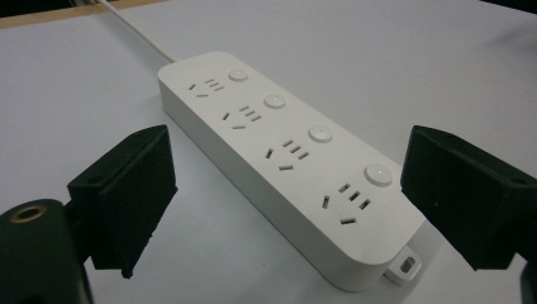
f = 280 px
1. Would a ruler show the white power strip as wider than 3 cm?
Yes.
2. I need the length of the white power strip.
~21.6 cm.
